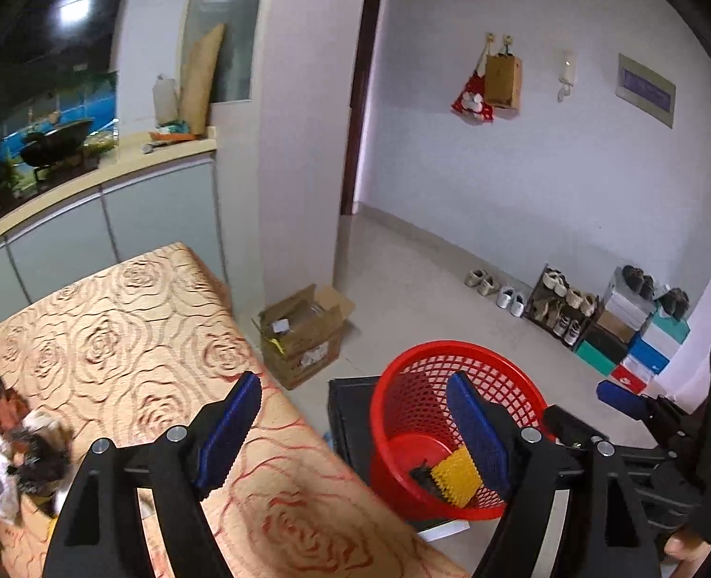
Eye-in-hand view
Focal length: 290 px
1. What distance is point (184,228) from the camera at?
82.3 cm
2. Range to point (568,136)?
108.7 cm
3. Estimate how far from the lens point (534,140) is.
124.6 cm
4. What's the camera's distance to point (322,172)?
81.8 cm
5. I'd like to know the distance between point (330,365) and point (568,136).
167.9 cm
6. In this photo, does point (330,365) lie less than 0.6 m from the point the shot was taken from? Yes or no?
no
